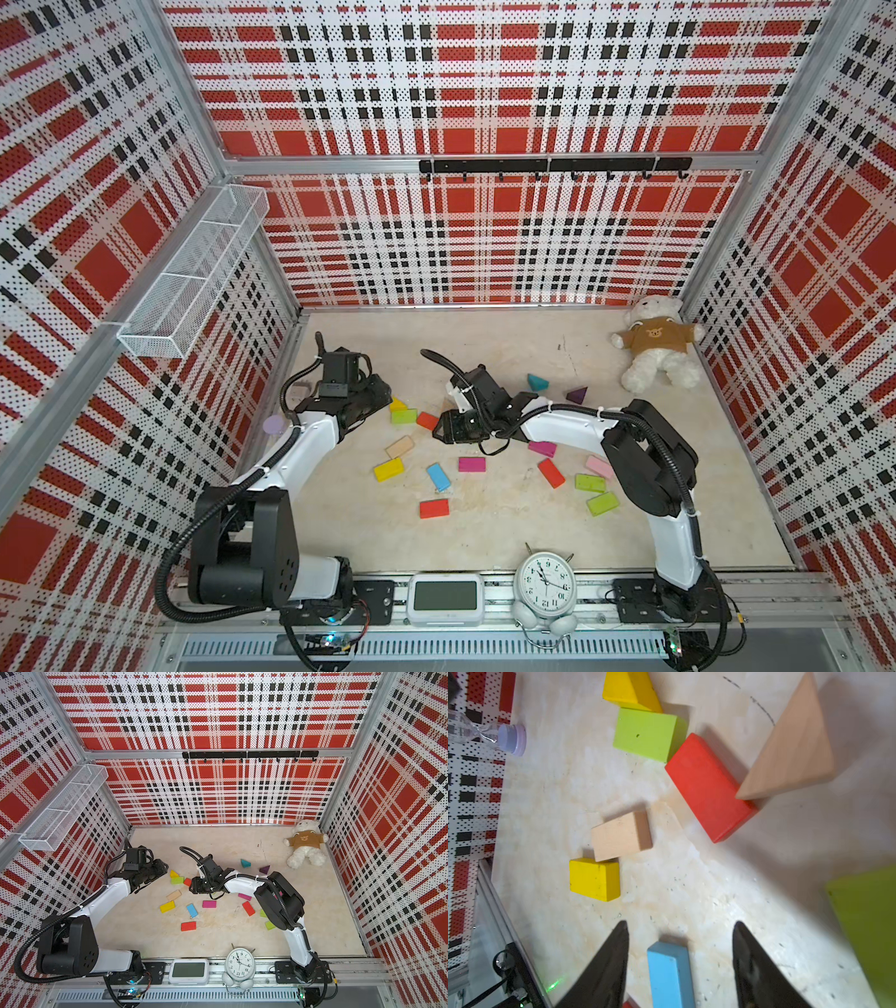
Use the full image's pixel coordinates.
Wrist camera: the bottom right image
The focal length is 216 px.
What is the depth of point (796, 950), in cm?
11.5
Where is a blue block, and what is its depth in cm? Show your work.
Location: (670, 973)
Edges: (649, 978), (691, 972)
Span in pixels = √((691 - 649)² + (978 - 972)²) = 42 px
Actual span ≈ 3.1 cm
Depth = focal length × actual span / span in pixels = 216 × 3.1 / 42 = 15.9 cm
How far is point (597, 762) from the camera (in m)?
0.216
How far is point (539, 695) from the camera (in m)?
0.289
